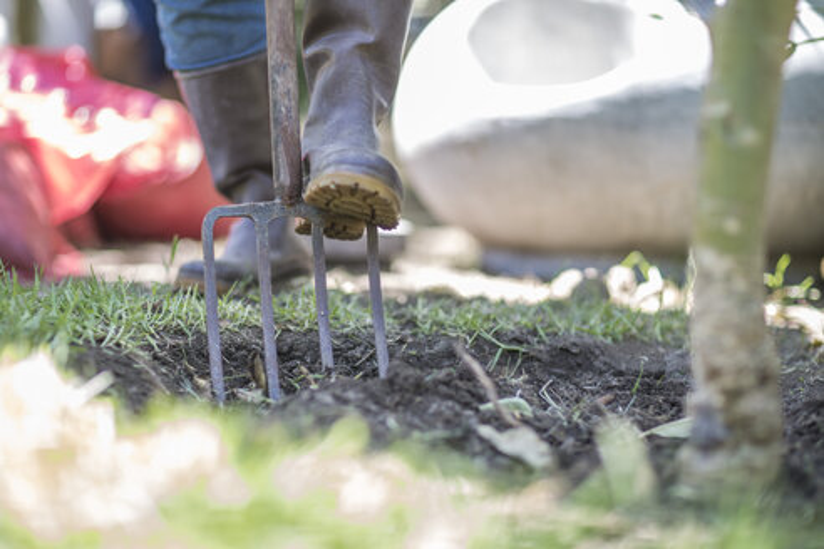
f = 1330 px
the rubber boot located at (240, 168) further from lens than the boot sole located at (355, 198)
Yep
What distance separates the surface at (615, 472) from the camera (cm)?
Roughly 107.2cm.
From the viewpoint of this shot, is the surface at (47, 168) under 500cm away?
Yep
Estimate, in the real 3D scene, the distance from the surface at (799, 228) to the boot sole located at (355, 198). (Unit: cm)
It's about 116.9cm.
